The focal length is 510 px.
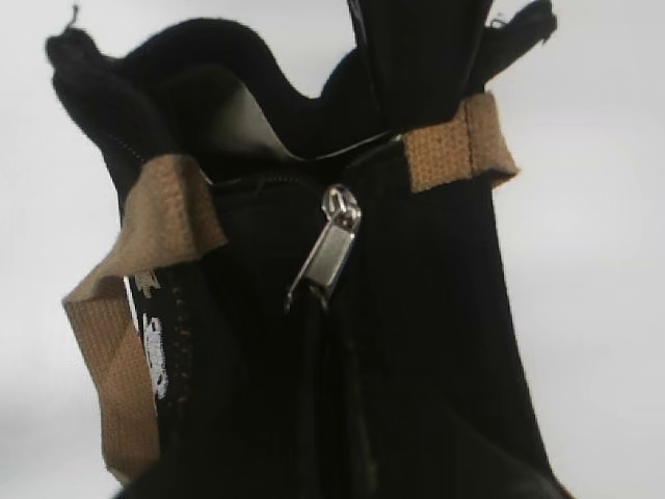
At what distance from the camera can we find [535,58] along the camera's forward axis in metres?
0.411

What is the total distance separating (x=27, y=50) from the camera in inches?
12.69

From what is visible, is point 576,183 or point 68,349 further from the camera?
point 576,183

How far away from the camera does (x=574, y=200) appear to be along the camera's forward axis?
0.394 meters

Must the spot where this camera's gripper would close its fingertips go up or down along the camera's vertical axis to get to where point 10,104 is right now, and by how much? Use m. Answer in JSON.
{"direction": "up", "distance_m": 0.102}

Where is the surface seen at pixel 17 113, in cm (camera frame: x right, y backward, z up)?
(-19.4, -31.4, 7.1)

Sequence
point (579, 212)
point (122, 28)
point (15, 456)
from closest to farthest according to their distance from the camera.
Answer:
1. point (15, 456)
2. point (122, 28)
3. point (579, 212)

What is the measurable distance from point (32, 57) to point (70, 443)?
9.18 inches

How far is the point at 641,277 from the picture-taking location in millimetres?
395

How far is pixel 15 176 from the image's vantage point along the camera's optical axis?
12.07 inches

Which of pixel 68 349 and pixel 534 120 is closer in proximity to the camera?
pixel 68 349

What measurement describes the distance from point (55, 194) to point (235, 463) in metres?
0.298

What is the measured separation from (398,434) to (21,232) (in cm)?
30.3

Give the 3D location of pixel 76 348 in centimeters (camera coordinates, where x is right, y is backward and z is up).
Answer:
(-14.9, -29.6, -6.8)

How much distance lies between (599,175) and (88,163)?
37.0 cm

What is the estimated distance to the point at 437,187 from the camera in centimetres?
13.5

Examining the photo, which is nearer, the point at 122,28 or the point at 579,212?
the point at 122,28

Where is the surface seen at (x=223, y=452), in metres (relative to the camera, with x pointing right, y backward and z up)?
(-0.014, -0.063, -0.027)

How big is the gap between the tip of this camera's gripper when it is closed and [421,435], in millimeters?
55

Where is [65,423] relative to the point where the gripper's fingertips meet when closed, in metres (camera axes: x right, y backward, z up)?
(-0.149, -0.166, -0.082)

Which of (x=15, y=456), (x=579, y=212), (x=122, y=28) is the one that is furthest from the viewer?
(x=579, y=212)

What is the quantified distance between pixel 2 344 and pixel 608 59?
1.582 ft

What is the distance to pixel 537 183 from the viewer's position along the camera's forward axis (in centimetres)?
38.9

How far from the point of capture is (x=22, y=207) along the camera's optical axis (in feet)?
0.998

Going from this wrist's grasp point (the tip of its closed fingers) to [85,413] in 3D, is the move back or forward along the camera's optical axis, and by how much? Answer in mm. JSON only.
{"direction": "forward", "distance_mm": 169}

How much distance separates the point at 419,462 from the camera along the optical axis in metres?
0.061

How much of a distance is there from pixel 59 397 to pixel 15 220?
0.347 feet
